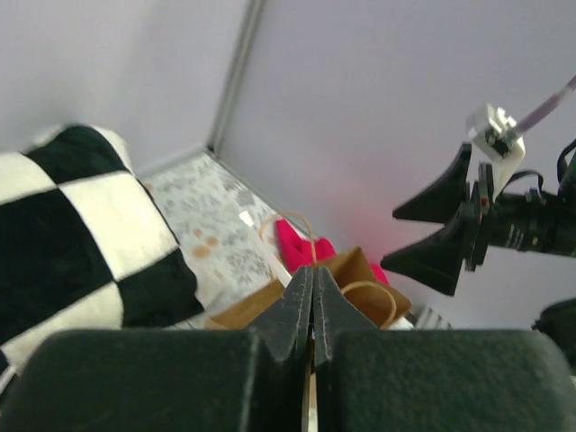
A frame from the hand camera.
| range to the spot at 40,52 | 600 mm |
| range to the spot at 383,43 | 765 mm |
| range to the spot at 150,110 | 861 mm |
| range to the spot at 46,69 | 623 mm |
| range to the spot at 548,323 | 521 mm |
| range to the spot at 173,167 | 999 mm |
